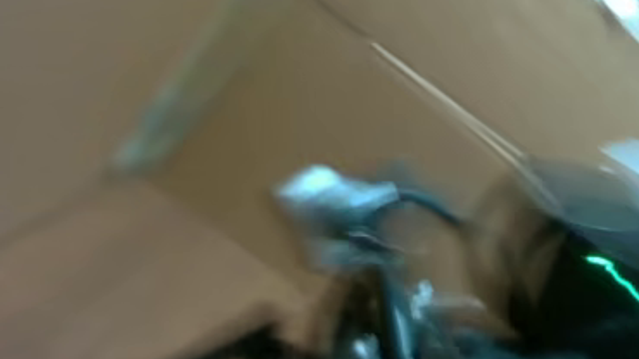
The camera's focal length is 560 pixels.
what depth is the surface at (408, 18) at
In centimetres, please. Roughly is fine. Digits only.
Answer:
87
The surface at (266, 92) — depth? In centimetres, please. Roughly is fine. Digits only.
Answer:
95
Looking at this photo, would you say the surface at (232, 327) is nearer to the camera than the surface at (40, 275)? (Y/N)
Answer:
N
